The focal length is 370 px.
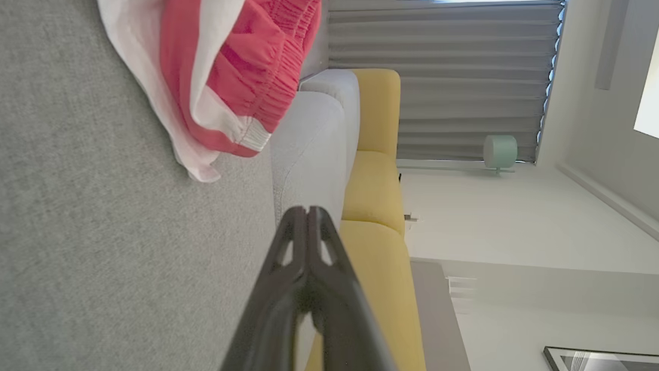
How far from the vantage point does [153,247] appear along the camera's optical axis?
18.5 cm

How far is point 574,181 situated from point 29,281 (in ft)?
11.628

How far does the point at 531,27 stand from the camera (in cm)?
338.0

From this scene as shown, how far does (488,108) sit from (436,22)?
96.8 centimetres

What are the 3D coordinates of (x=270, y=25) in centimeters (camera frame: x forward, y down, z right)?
(18.6, -8.1, -3.0)

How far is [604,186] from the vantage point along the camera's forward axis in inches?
110.27

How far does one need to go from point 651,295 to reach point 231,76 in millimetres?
2509

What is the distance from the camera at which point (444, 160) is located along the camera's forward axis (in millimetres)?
3589

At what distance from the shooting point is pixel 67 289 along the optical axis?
129mm

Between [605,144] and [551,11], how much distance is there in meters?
1.327

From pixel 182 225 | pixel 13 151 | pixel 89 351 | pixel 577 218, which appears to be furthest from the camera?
pixel 577 218

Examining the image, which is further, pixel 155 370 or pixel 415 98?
pixel 415 98

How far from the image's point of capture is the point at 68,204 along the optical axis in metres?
0.129

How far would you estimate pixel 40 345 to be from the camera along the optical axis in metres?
0.118

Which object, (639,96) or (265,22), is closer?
(265,22)

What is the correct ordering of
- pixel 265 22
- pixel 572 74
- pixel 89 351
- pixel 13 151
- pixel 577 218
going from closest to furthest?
pixel 13 151 → pixel 89 351 → pixel 265 22 → pixel 577 218 → pixel 572 74

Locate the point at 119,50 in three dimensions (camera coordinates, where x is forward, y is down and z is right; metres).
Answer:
(0.150, -0.057, -0.089)

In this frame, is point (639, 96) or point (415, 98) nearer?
point (639, 96)

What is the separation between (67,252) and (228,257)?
0.153 m

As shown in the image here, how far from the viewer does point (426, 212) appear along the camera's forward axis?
99.48 inches

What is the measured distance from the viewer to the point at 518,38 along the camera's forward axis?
3.422m

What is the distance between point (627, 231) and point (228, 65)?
280.7cm

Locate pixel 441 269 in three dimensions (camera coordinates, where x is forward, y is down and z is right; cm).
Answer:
(198.6, 44.7, 59.0)
